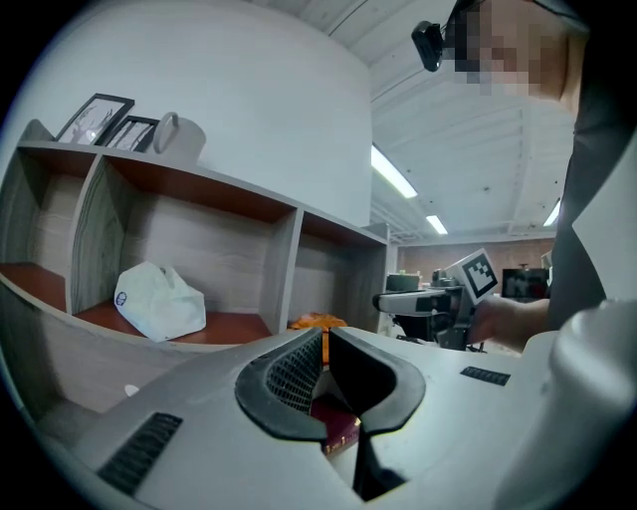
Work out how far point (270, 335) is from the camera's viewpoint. Maybe 21.3 cm.
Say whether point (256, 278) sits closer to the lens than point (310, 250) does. yep
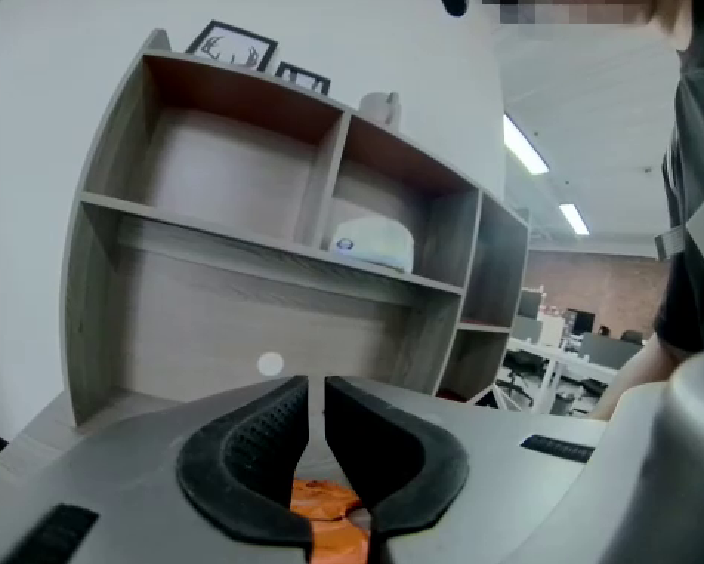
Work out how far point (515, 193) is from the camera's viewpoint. Maybe 298.6 cm.
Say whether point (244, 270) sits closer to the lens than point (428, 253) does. yep
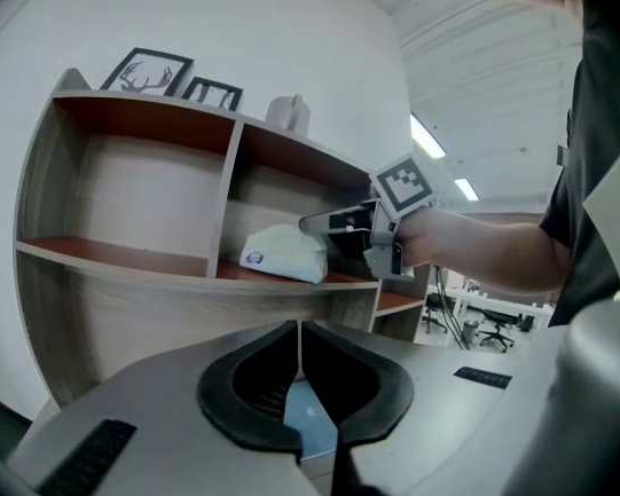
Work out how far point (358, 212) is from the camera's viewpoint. Maybe 22.6 cm.
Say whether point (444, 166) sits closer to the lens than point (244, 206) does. nope
